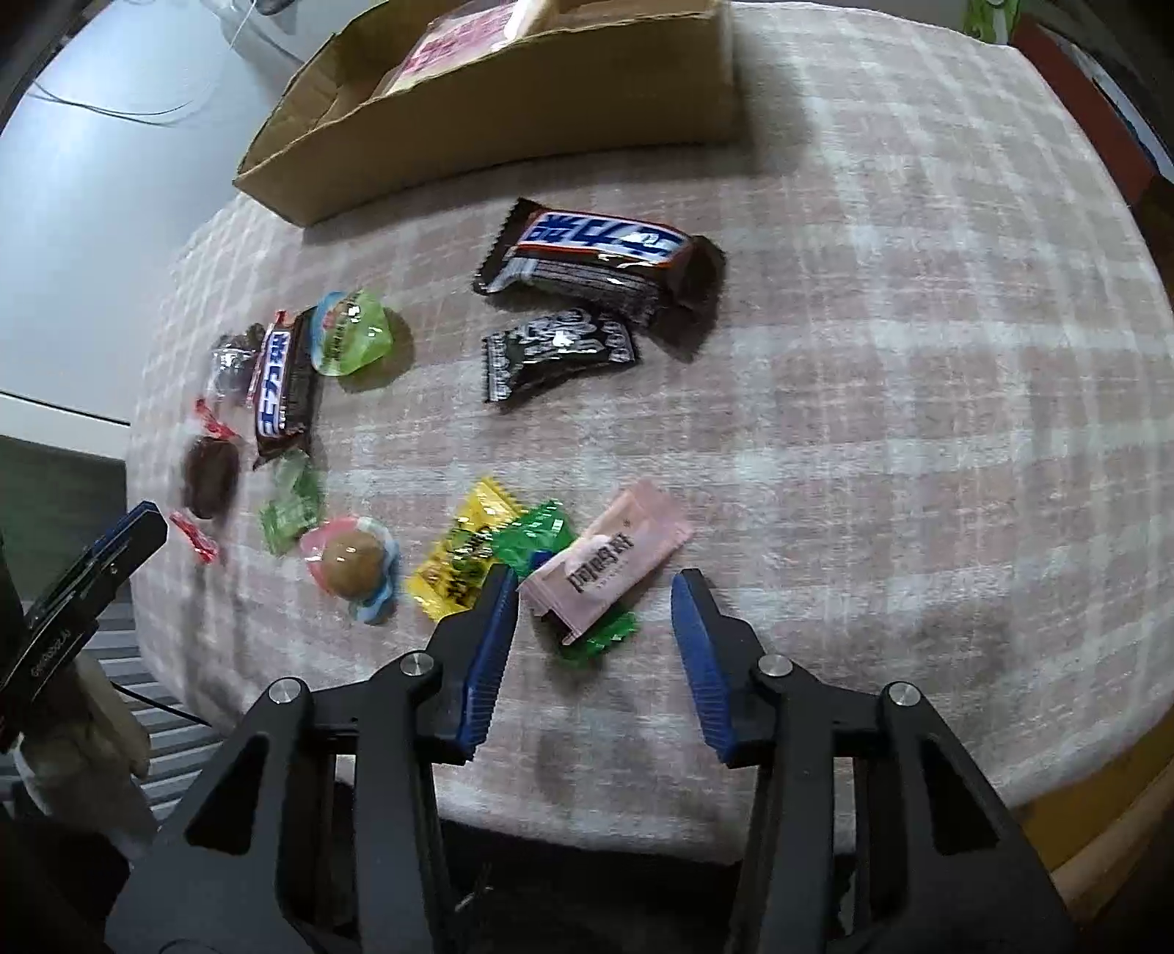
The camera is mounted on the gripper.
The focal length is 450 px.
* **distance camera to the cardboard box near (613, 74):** 11 cm
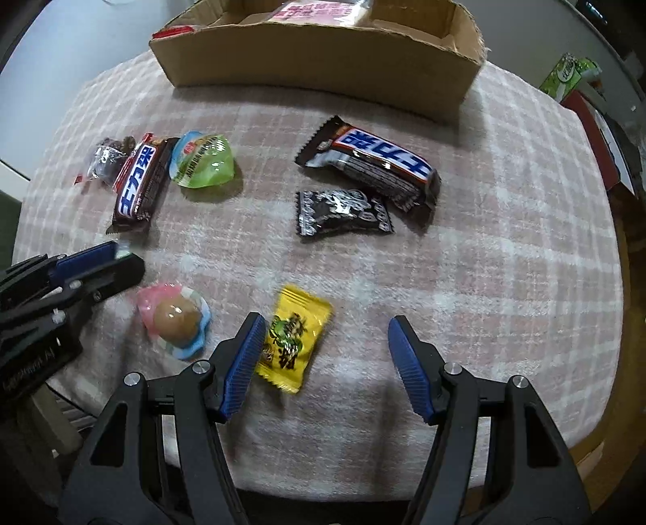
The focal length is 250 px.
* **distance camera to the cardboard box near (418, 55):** 10 cm
